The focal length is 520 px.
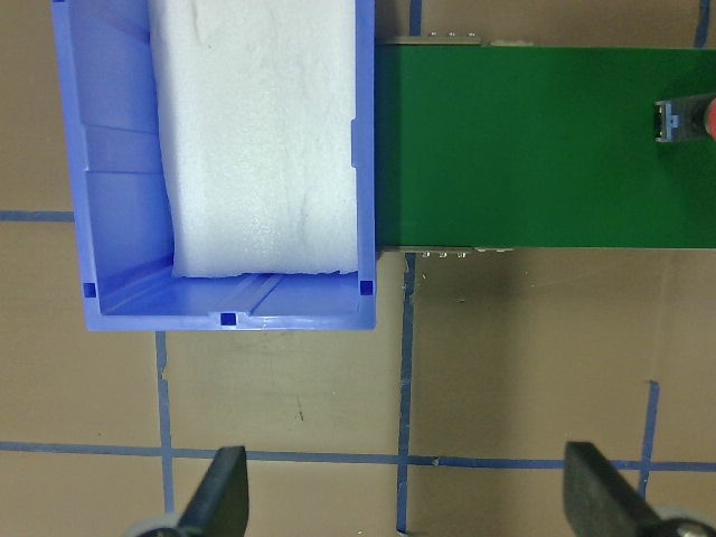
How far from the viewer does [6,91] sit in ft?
1.532

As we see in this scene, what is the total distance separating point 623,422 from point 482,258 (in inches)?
8.55

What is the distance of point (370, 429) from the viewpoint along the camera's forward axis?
0.517m

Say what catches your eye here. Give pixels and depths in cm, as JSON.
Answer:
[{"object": "red button", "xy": [688, 121], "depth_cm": 36.2}]

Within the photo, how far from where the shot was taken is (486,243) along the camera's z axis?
15.96 inches

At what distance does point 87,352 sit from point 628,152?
20.32 inches

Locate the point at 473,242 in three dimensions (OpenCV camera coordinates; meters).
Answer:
(0.088, -0.022, 0.405)

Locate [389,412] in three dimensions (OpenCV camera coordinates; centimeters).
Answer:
(2.9, 14.0, 51.3)

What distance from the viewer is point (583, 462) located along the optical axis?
0.433 ft

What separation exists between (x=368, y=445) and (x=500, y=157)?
30.7 centimetres

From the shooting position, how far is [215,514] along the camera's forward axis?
0.380ft

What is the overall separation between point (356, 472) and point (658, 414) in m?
0.303

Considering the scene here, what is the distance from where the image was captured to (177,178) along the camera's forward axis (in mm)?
441

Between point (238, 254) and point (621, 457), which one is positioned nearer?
point (238, 254)

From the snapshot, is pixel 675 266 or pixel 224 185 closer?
pixel 224 185

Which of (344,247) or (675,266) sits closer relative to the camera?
(344,247)

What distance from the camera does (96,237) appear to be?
35.7cm

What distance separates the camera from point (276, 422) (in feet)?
1.703
